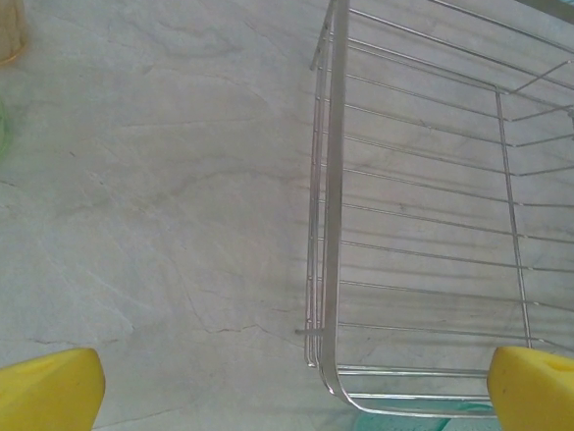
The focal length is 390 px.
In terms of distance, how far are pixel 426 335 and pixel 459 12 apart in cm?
38.1

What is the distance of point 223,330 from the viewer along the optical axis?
0.27m

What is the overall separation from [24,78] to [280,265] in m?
0.22

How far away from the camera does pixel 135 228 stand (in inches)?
10.48

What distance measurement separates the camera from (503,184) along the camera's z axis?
401 millimetres

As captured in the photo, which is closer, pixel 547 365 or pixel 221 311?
pixel 547 365

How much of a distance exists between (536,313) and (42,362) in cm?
41.4

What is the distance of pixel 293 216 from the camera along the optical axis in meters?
0.31

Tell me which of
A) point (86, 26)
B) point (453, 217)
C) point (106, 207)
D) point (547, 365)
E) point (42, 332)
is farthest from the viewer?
point (453, 217)

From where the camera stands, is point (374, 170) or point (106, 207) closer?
point (106, 207)

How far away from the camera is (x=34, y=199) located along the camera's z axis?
0.820ft

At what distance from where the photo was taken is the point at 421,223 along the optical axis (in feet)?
1.15

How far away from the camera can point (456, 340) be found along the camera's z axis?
0.33m

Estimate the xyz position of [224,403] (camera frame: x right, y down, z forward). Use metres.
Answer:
(-0.042, 0.125, 0.253)

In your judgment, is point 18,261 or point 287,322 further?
point 287,322

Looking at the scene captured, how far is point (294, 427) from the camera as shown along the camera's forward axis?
26.3cm

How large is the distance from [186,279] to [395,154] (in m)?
0.22

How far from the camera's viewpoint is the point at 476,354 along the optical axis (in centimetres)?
33.0

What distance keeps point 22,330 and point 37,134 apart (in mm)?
128

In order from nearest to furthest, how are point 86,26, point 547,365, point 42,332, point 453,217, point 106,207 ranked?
point 547,365 < point 42,332 < point 106,207 < point 86,26 < point 453,217

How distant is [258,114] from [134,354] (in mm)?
205

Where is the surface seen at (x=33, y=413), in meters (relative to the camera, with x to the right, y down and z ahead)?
(-0.046, 0.036, 0.070)

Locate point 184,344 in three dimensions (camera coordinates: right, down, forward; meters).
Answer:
(-0.068, 0.086, 0.256)
